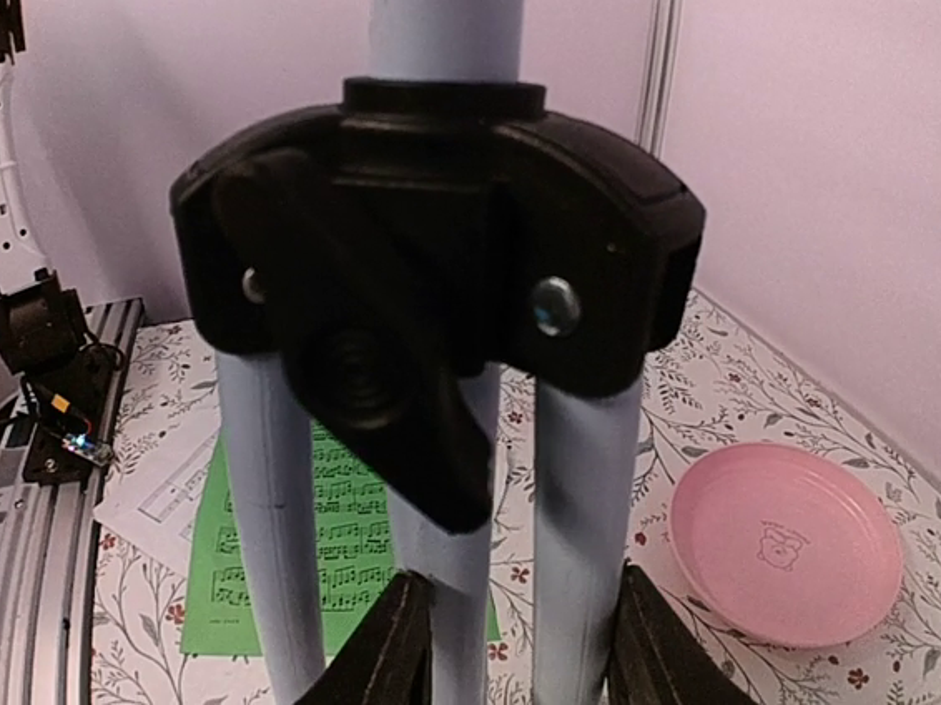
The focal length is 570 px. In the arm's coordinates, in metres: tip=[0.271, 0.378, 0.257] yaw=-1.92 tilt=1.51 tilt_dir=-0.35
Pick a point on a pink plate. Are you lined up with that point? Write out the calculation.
Pink plate: at (785, 546)
Going straight down, the gripper lands at: (517, 592)
Offset right in the picture ≈ 0.229 m
Offset up in the picture ≈ 0.183 m
Picture right, in the arm's axes = (cos(yaw), sin(yaw)) = (cos(-1.92), sin(-1.92)) = (-0.342, -0.940)
Picture up, in the arm's axes = (-sin(yaw), cos(yaw)) = (0.940, -0.342)
Move = offset right · picture right + offset up · picture up = 0.229 · (-0.342, -0.940) + 0.183 · (0.940, -0.342) = (0.094, -0.278) m
Target = tip + move = (0.271, 0.378) + (0.094, -0.278) = (0.365, 0.100) m
Distance to move = √(0.094² + (-0.278)²) = 0.293 m
Lined up (within 0.02 m)? 0.293 ≥ 0.02, so no
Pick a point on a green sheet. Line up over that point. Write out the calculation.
Green sheet: at (349, 496)
Going straight down, the gripper lands at: (517, 592)
Offset right in the picture ≈ -0.107 m
Offset up in the picture ≈ 0.229 m
Picture right, in the arm's axes = (cos(yaw), sin(yaw)) = (cos(-1.92), sin(-1.92)) = (-0.342, -0.940)
Picture up, in the arm's axes = (-sin(yaw), cos(yaw)) = (0.940, -0.342)
Move = offset right · picture right + offset up · picture up = -0.107 · (-0.342, -0.940) + 0.229 · (0.940, -0.342) = (0.252, 0.022) m
Target = tip + move = (0.271, 0.378) + (0.252, 0.022) = (0.523, 0.400) m
Distance to move = √(0.252² + 0.022²) = 0.253 m
Lined up already (within 0.02 m)? 0.253 ≥ 0.02, so no
